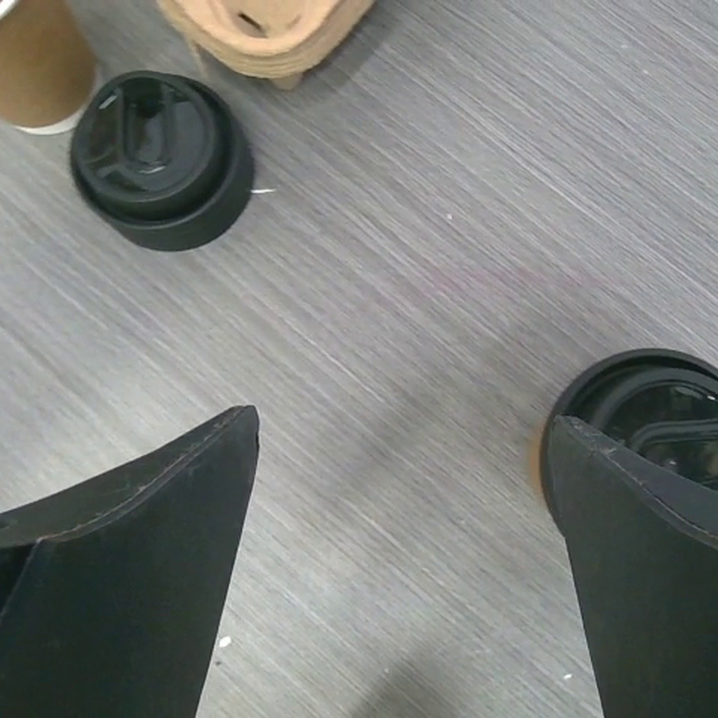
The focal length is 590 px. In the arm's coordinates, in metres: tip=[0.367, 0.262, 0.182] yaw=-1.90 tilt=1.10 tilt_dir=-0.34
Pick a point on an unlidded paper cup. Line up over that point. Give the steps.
Unlidded paper cup: pixel (15, 56)
Spot straight below the gripper: (394, 460)
Error right in the picture ≈ -0.179 m
Error up in the picture ≈ 0.178 m
Picture right, in the arm's axes = (cos(yaw), sin(yaw)) = (cos(-1.90), sin(-1.90)) = (-0.323, -0.946)
Picture up, in the arm's axes = (-sin(yaw), cos(yaw)) = (0.946, -0.323)
Move = error right × picture right + error up × picture up = -0.179 × (-0.323, -0.946) + 0.178 × (0.946, -0.323) = (0.226, 0.112) m
Target = tip + move = (0.367, 0.262) + (0.226, 0.112) = (0.593, 0.374) m
Length of the move = √(0.226² + 0.112²) = 0.252 m
Lined up before the move (within 0.02 m)? 0.252 ≥ 0.02, so no
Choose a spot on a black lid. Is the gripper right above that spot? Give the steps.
Black lid: pixel (162, 163)
Spot straight below the gripper: (394, 460)
Error right in the picture ≈ -0.118 m
Error up in the picture ≈ 0.141 m
Picture right, in the arm's axes = (cos(yaw), sin(yaw)) = (cos(-1.90), sin(-1.90)) = (-0.323, -0.946)
Picture up, in the arm's axes = (-sin(yaw), cos(yaw)) = (0.946, -0.323)
Move = error right × picture right + error up × picture up = -0.118 × (-0.323, -0.946) + 0.141 × (0.946, -0.323) = (0.171, 0.066) m
Target = tip + move = (0.367, 0.262) + (0.171, 0.066) = (0.538, 0.328) m
Length of the move = √(0.171² + 0.066²) = 0.183 m
Lined up (within 0.02 m)? 0.183 ≥ 0.02, so no
